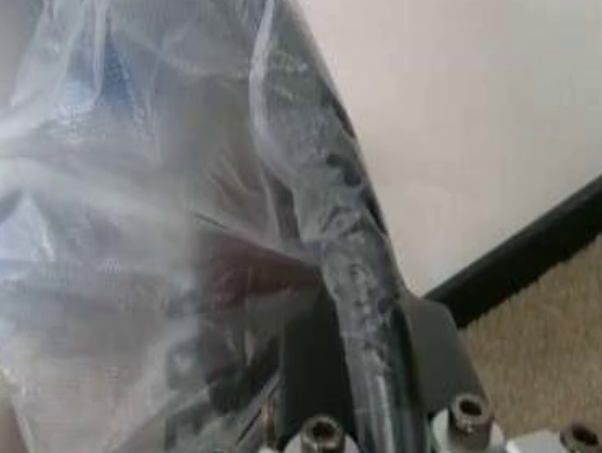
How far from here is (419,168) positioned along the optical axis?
1.525 ft

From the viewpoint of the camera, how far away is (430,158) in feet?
1.513

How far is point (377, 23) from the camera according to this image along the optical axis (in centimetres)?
41.1

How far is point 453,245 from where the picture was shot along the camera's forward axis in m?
0.504

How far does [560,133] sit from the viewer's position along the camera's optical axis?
45.9 centimetres

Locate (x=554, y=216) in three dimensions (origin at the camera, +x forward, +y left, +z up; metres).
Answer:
(0.490, -0.235, 0.006)

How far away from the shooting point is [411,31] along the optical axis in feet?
1.361

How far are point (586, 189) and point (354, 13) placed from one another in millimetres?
251

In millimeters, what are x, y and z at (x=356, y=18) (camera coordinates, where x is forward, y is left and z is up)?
(408, -41, 117)

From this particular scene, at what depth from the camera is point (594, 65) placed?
0.435m

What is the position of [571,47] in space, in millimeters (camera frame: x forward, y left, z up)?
(428, -215, 106)

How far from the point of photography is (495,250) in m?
0.507

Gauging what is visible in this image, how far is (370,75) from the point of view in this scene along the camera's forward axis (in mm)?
427
